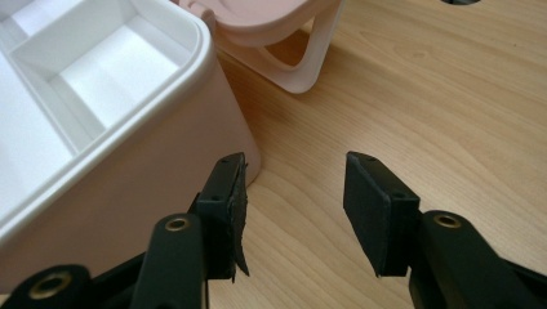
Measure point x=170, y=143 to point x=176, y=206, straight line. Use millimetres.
55mm
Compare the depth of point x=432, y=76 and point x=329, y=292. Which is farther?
point x=432, y=76
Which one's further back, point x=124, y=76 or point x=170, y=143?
point x=124, y=76
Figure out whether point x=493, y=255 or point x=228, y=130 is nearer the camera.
point x=493, y=255
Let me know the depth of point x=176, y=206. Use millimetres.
174mm
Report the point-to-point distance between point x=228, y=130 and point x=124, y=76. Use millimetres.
69mm
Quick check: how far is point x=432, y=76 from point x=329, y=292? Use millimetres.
199mm
